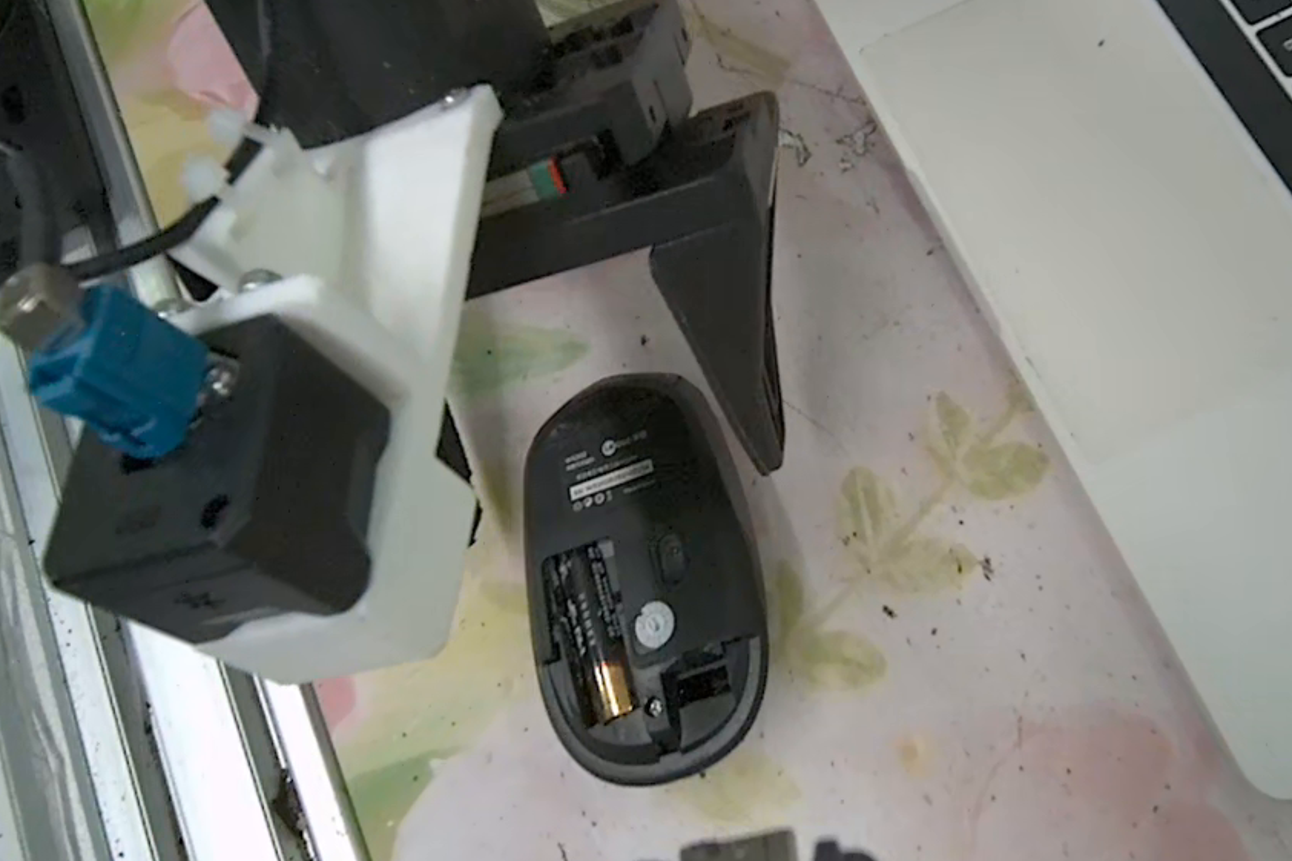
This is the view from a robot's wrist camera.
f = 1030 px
Q: How wide is the black mouse, for grasping purposes?
A: 6.0 centimeters
